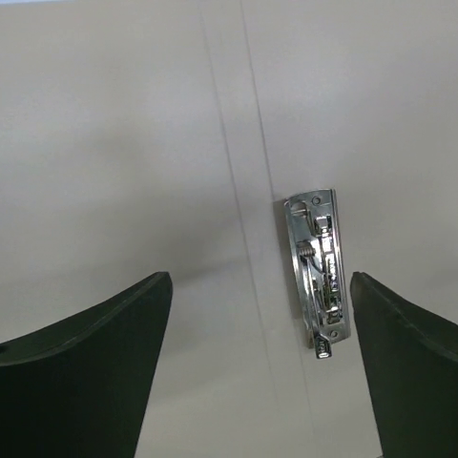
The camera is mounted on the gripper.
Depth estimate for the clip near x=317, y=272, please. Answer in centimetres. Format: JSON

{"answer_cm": 22.3}

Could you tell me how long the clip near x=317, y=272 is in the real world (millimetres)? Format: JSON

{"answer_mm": 103}

